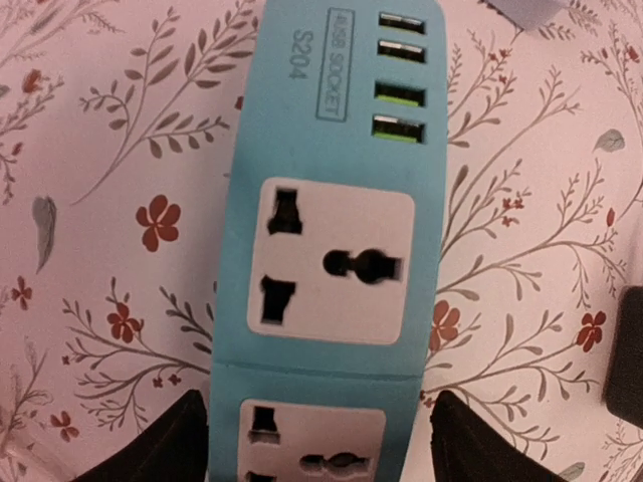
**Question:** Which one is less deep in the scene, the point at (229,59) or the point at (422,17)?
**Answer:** The point at (422,17).

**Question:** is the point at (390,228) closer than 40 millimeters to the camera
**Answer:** No.

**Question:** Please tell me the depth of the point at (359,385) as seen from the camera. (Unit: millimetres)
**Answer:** 71 millimeters.

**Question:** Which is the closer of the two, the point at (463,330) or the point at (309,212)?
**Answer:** The point at (309,212).

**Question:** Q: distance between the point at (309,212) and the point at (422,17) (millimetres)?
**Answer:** 61 millimeters.

